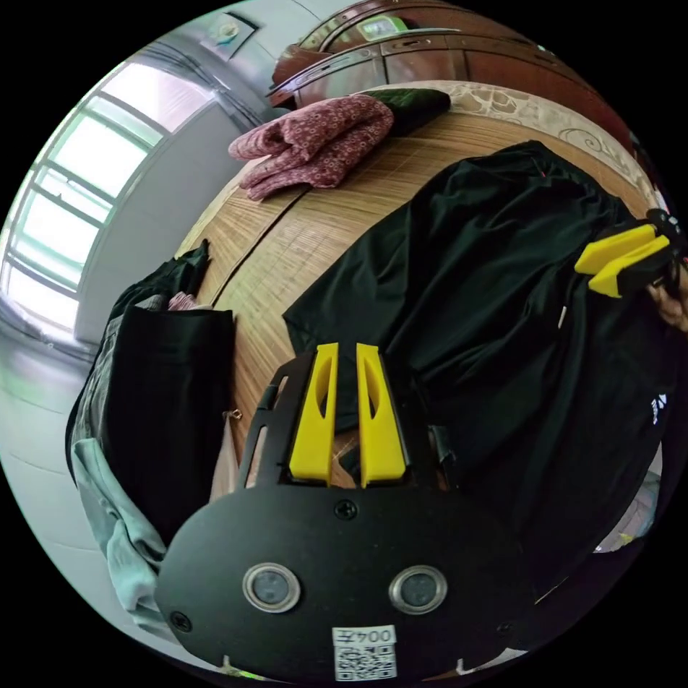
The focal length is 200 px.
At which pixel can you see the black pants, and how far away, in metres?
[487, 287], 0.163 metres

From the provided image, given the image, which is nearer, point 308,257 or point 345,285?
point 345,285

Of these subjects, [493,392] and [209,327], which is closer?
[493,392]

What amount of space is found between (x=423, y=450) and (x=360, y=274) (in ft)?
0.69

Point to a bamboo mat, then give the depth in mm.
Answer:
[300, 229], 331 mm

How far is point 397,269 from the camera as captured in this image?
8.35 inches

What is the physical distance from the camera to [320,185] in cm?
31.8

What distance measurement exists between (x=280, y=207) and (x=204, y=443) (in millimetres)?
476

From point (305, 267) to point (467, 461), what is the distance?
0.31 m

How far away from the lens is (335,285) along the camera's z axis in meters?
0.24

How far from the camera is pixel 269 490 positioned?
4.7cm

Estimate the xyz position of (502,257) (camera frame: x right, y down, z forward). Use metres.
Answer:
(0.164, -0.091, 0.161)

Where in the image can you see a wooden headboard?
(430, 63)

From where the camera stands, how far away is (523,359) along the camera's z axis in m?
0.13

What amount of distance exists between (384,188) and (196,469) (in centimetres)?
53.0

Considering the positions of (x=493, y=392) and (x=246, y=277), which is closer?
(x=493, y=392)

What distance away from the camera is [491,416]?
13.6 centimetres

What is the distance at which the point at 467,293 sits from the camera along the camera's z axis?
0.17 meters

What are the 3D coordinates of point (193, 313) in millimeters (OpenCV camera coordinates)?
(-270, -57, 304)

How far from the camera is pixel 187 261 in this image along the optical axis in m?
0.53
